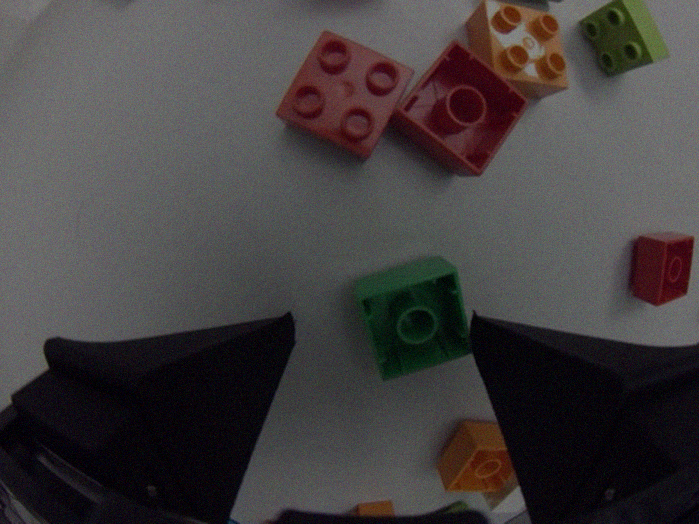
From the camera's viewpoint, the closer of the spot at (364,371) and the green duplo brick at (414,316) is the green duplo brick at (414,316).
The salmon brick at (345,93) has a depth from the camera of 9 cm.
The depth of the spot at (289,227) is 12 cm.
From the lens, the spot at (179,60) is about 10 cm away.
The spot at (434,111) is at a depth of 10 cm.
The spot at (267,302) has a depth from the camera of 12 cm.
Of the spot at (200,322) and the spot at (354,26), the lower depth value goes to the spot at (354,26).
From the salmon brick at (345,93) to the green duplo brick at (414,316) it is 7 cm.
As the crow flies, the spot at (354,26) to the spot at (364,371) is 13 cm.
